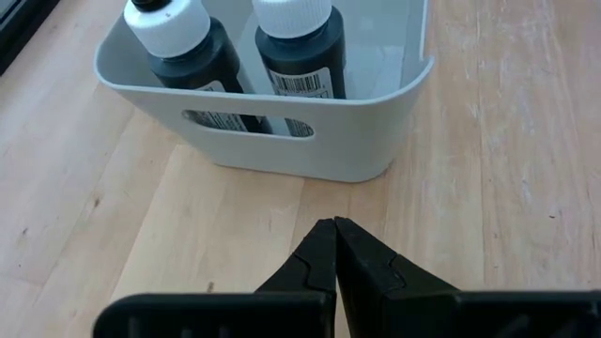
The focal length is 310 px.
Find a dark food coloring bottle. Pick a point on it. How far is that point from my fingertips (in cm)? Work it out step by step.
Where the fingertips would meet: pixel (331, 225), depth ≈ 11.0 cm
Dark food coloring bottle: pixel (299, 38), depth ≈ 10.6 cm
Forward = object depth - fingertip depth = 10.6 - 11.0 = -0.4 cm
Right of the fingertips ≈ -1.1 cm
Down from the fingertips ≈ -6.6 cm
Straight-line distance = √(forward² + right² + down²) = √((-0.4)² + (-1.1)² + (-6.6)²) = 6.7 cm
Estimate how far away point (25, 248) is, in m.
0.190
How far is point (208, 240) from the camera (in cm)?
17.1
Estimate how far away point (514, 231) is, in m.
0.146
